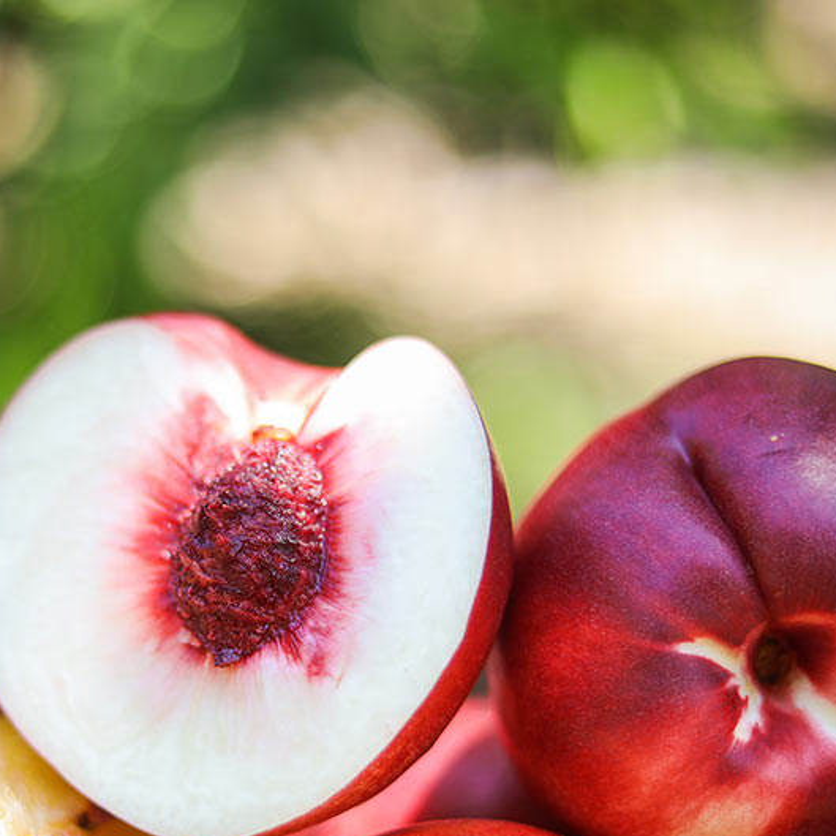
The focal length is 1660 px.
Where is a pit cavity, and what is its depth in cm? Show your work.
Location: (252, 549)
Edge pixels: (215, 664), (289, 432)
Span in the image = sqrt((289 - 215)^2 + (664 - 432)^2) = 244 px
Physical span: about 3.2 cm
Distance = focal length * physical span / span in the image = 1660 * 3.2 / 244 = 21.8 cm
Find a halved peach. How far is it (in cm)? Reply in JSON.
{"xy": [236, 574], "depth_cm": 21.8}
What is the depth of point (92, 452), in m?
0.225
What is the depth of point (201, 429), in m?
0.228
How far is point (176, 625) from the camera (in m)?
0.222
